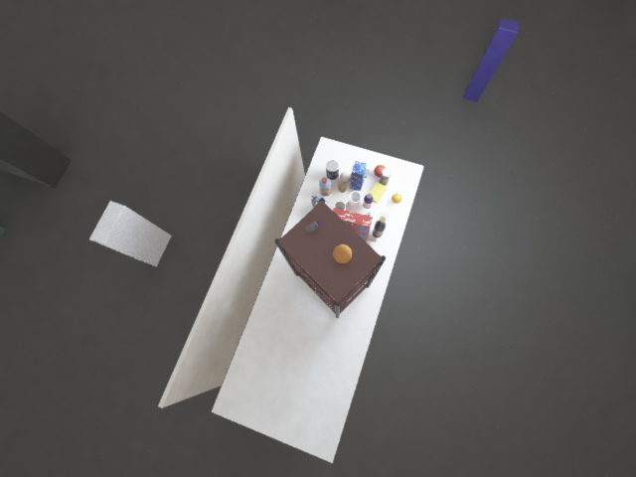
distance from the box at column 358, row 175 to point column 282, row 217 is roughly 0.9m
Point column 219, row 328 appears at a camera distance of 2.0m.
From the lens, the box at column 358, row 175 is about 1.9m away.
The 3D distance between point column 377, row 204 and point column 405, row 341 comes to 1.0m.
The z-distance from the camera to point column 495, row 466 is 2.2m.
